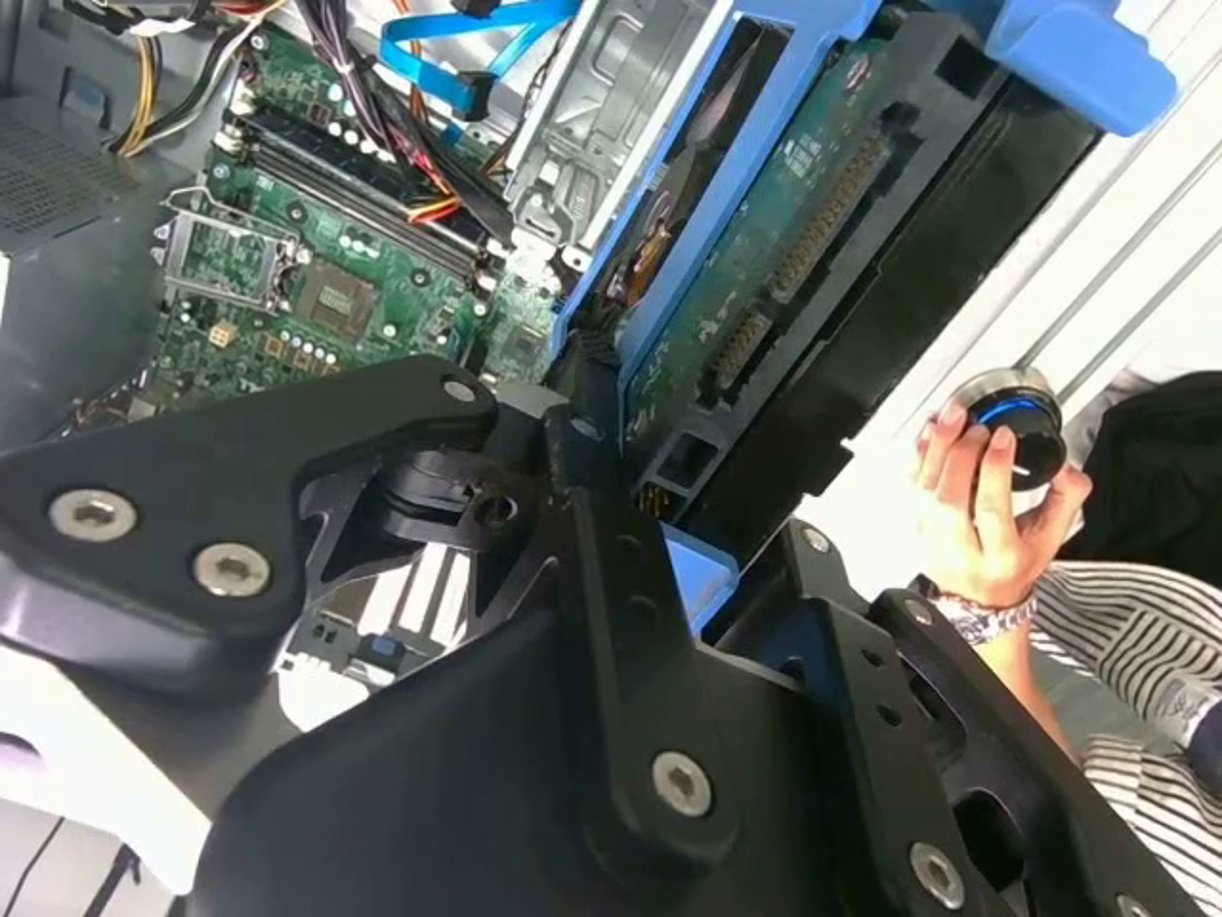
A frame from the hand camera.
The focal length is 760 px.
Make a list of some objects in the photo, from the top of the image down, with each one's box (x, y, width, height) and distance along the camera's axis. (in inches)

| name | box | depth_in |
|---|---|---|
| green motherboard | [137, 31, 421, 382] | 17.2 |
| green motherboard | [624, 40, 264, 417] | 4.2 |

